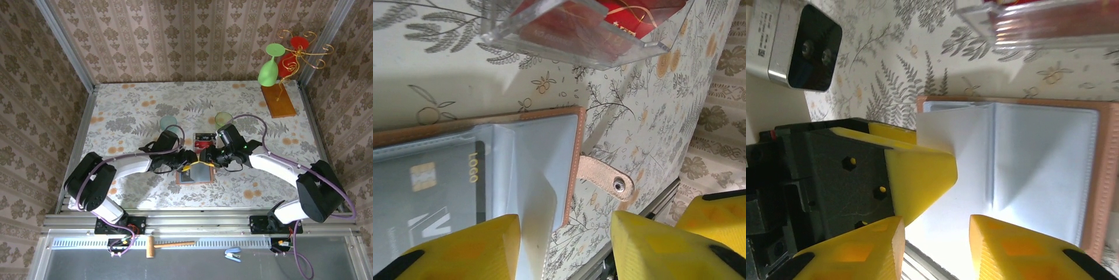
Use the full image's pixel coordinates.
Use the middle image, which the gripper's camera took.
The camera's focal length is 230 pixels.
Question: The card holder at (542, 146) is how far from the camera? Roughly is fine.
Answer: 14 cm.

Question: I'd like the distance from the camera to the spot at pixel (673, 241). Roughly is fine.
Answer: 7 cm.

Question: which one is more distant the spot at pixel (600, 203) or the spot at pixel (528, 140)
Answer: The spot at pixel (600, 203).

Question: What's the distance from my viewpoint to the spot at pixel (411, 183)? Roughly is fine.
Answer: 8 cm.

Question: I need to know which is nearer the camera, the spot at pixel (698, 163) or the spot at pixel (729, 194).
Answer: The spot at pixel (729, 194).

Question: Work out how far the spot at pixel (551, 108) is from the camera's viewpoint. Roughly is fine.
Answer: 15 cm.

